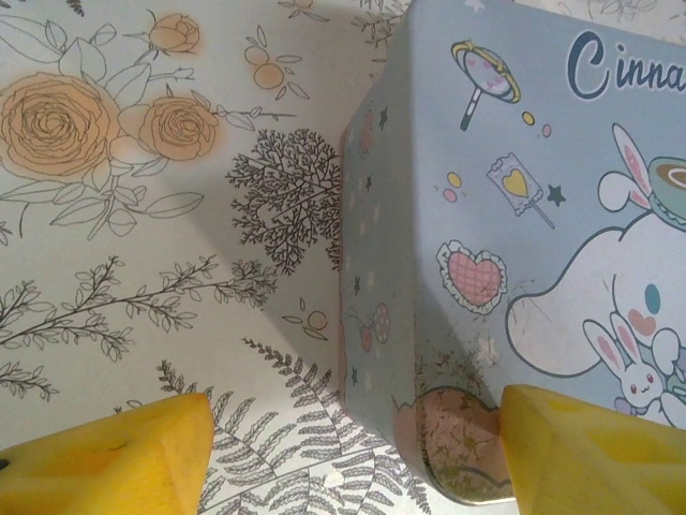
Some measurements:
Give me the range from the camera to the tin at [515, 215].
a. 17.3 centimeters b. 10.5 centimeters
b
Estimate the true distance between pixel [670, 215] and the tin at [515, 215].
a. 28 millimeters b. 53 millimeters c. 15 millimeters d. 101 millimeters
b
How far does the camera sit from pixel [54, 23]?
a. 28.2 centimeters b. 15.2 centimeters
b
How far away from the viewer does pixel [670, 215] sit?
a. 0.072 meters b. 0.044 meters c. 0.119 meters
c
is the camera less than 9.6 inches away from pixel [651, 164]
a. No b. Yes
b
